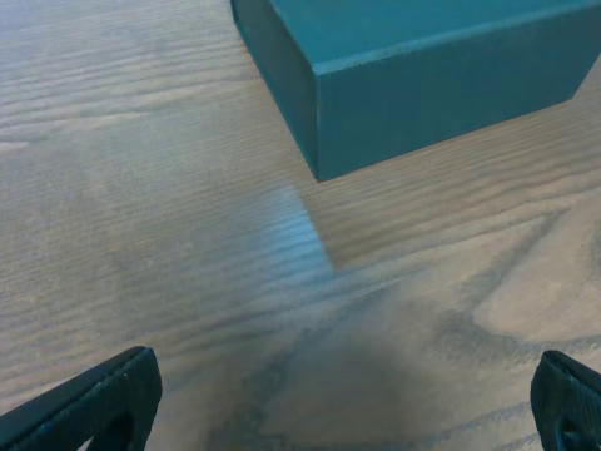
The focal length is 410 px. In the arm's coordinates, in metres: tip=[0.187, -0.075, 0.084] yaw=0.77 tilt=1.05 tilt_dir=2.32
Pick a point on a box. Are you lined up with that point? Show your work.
Box: pixel (395, 74)
Spot straight below the gripper: (334, 429)
Gap right in the picture ≈ 0.027 m
Gap up in the picture ≈ 0.155 m
Picture right, in the arm's axes = (cos(yaw), sin(yaw)) = (cos(0.77), sin(0.77)) = (0.718, 0.696)
Picture up, in the arm's axes = (-sin(yaw), cos(yaw)) = (-0.696, 0.718)
Move = gap right × picture right + gap up × picture up = 0.027 × (0.718, 0.696) + 0.155 × (-0.696, 0.718) = (-0.088, 0.130) m
Target = tip + move = (0.187, -0.075) + (-0.088, 0.130) = (0.099, 0.055) m
Length of the move = √((-0.088)² + 0.130²) = 0.157 m
Lined up (within 0.02 m)? 0.157 ≥ 0.02, so no
